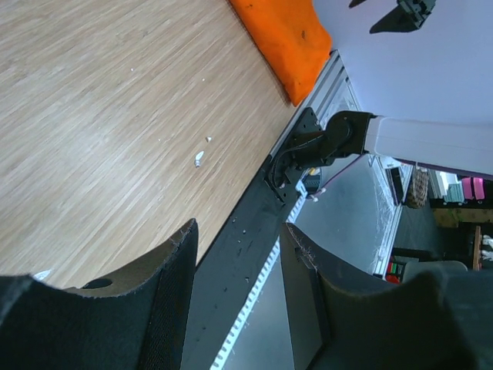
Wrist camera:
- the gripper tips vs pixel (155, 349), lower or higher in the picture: higher
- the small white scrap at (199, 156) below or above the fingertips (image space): above
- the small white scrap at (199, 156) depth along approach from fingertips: 208 millimetres
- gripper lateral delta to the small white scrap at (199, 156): left by 59 millimetres
